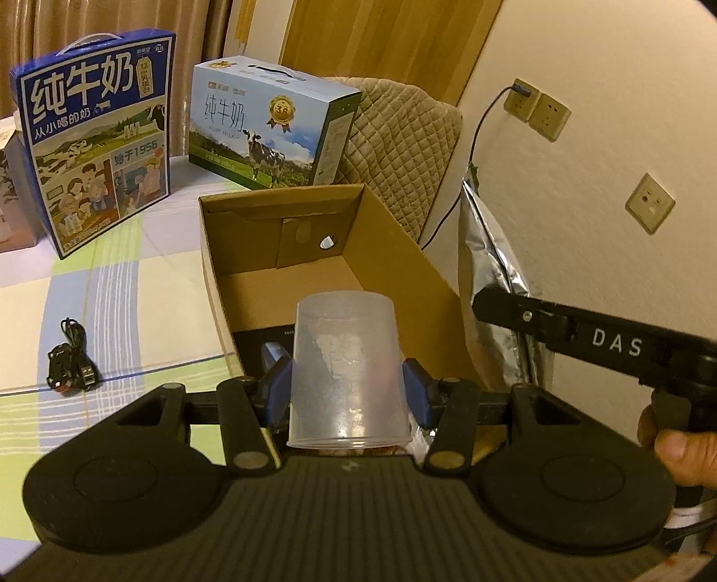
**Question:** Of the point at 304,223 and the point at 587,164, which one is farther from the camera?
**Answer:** the point at 587,164

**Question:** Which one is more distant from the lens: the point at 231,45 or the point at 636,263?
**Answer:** the point at 231,45

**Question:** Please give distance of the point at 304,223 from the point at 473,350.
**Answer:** 0.277 m

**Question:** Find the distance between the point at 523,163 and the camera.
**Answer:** 0.670 m

